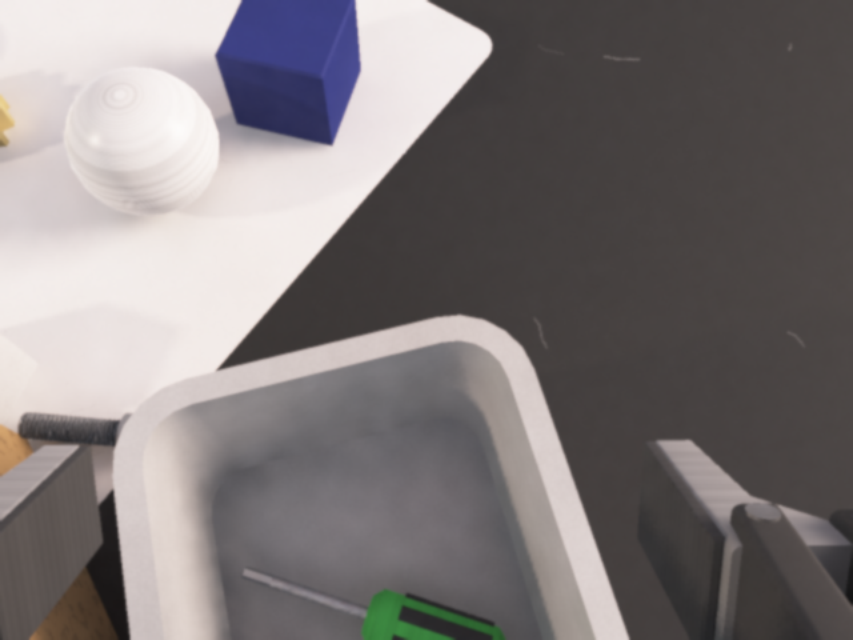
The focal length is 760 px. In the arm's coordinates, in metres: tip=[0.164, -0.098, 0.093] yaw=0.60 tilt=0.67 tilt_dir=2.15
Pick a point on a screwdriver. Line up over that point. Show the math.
Screwdriver: pixel (391, 614)
Where the gripper would land if lowered vertically: (387, 569)
Offset right in the picture ≈ 0.002 m
Offset up in the picture ≈ -0.015 m
Picture right, in the arm's axes = (cos(yaw), sin(yaw)) = (cos(0.60), sin(0.60)) = (0.825, 0.565)
Picture up, in the arm's axes = (-sin(yaw), cos(yaw)) = (-0.565, 0.825)
Move = offset right × picture right + offset up × picture up = 0.002 × (0.825, 0.565) + (-0.015) × (-0.565, 0.825) = (0.010, -0.011) m
Goal = tip + move = (0.164, -0.098) + (0.010, -0.011) = (0.174, -0.109) m
Length of the move = √(0.010² + (-0.011)²) = 0.015 m
Lined up before moving (within 0.02 m)? 0.015 < 0.02, so yes
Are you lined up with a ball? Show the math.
Ball: pixel (141, 142)
Where the gripper would land if lowered vertically: (387, 569)
Offset right in the picture ≈ -0.089 m
Offset up in the picture ≈ 0.142 m
Picture right, in the arm's axes = (cos(yaw), sin(yaw)) = (cos(0.60), sin(0.60)) = (0.825, 0.565)
Picture up, in the arm's axes = (-sin(yaw), cos(yaw)) = (-0.565, 0.825)
Move = offset right × picture right + offset up × picture up = -0.089 × (0.825, 0.565) + 0.142 × (-0.565, 0.825) = (-0.154, 0.067) m
Goal = tip + move = (0.164, -0.098) + (-0.154, 0.067) = (0.010, -0.031) m
Length of the move = √((-0.154)² + 0.067²) = 0.168 m
Lined up (within 0.02 m)? 0.168 ≥ 0.02, so no
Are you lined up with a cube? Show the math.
Cube: pixel (291, 66)
Where the gripper would land if lowered vertically: (387, 569)
Offset right in the picture ≈ -0.039 m
Offset up in the picture ≈ 0.184 m
Picture right, in the arm's axes = (cos(yaw), sin(yaw)) = (cos(0.60), sin(0.60)) = (0.825, 0.565)
Picture up, in the arm's axes = (-sin(yaw), cos(yaw)) = (-0.565, 0.825)
Move = offset right × picture right + offset up × picture up = -0.039 × (0.825, 0.565) + 0.184 × (-0.565, 0.825) = (-0.136, 0.130) m
Goal = tip + move = (0.164, -0.098) + (-0.136, 0.130) = (0.028, 0.032) m
Length of the move = √((-0.136)² + 0.130²) = 0.188 m
Lined up (within 0.02 m)? 0.188 ≥ 0.02, so no
